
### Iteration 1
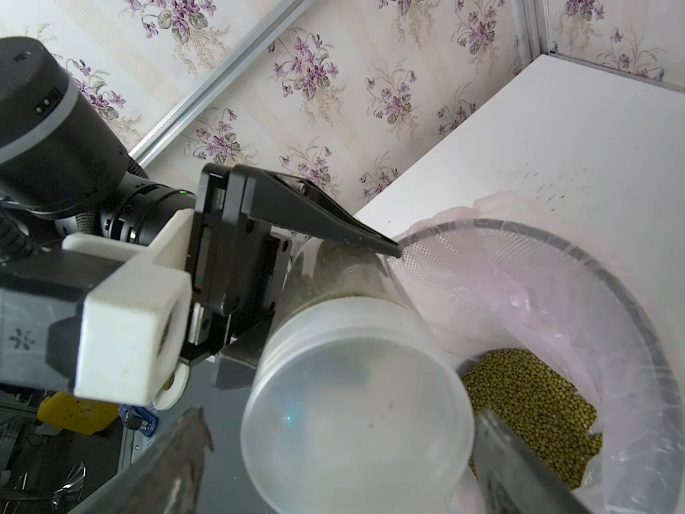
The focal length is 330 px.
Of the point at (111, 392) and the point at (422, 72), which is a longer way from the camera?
the point at (422, 72)
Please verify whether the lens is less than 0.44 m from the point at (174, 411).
nope
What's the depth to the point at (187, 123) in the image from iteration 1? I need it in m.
0.552 m
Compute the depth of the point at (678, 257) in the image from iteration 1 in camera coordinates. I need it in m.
0.418 m

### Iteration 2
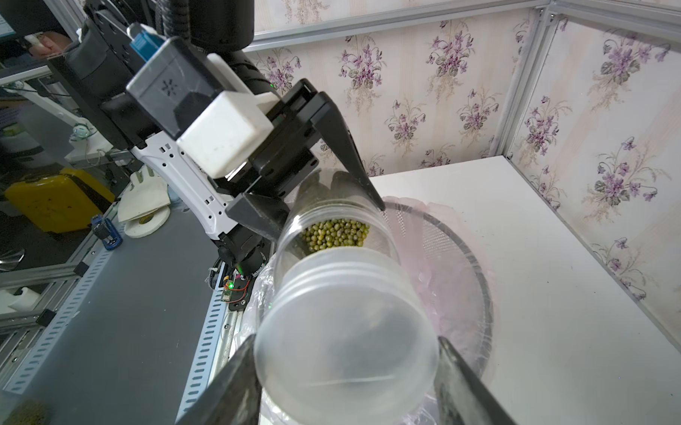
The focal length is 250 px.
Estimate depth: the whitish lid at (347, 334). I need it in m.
0.083 m
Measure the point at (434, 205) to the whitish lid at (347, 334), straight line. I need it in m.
0.265 m
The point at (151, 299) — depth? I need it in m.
0.601 m
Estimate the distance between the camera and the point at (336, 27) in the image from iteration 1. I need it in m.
0.572 m

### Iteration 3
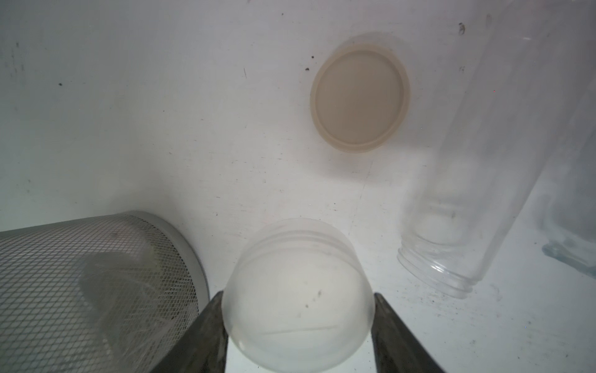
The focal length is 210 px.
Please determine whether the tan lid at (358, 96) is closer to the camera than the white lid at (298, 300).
nope
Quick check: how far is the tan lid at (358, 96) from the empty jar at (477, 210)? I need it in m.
0.134 m
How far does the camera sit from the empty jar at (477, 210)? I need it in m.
0.174 m

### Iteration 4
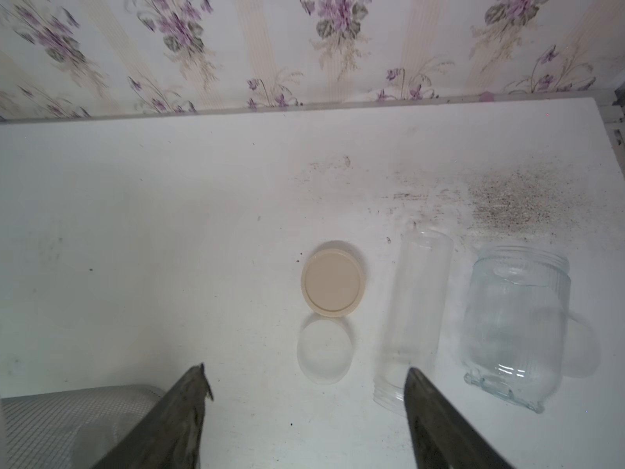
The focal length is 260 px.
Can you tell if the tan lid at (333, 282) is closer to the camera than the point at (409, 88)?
yep
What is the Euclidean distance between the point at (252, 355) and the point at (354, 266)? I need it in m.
0.165 m
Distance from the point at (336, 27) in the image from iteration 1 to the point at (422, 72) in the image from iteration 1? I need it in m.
0.212 m
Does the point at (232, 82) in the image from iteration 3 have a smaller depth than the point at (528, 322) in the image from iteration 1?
yep
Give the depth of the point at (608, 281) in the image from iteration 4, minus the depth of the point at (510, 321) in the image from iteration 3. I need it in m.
0.141 m
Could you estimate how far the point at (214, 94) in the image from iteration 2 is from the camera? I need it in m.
0.102 m
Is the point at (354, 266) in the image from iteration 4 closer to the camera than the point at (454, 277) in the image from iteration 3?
nope
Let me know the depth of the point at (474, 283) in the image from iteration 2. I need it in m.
0.249 m
